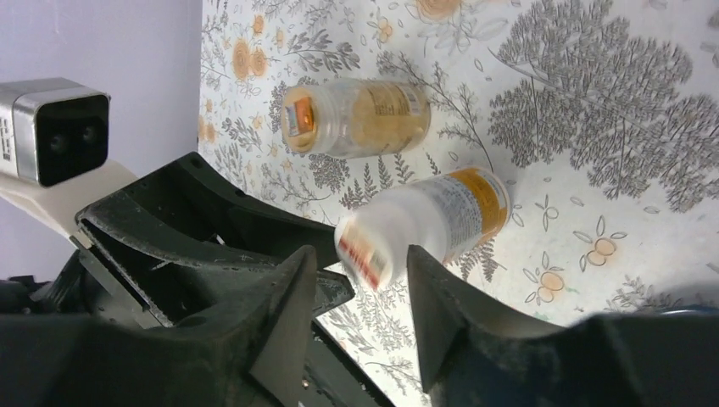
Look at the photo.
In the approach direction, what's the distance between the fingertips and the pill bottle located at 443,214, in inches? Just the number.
1.2
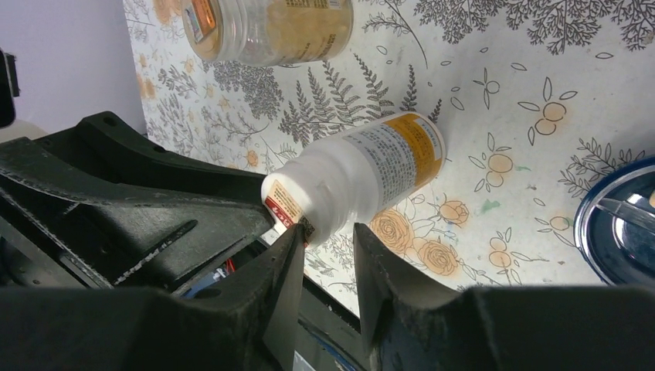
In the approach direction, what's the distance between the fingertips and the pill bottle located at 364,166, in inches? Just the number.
1.1
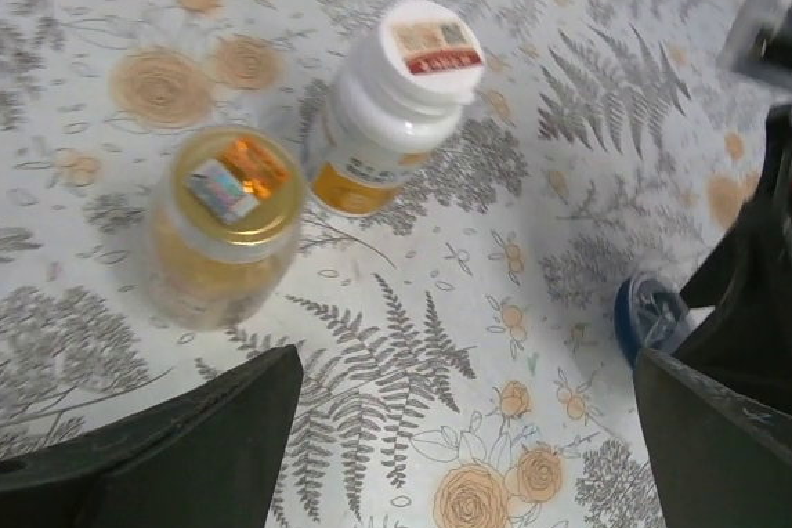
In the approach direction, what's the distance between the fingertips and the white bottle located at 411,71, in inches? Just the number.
4.0
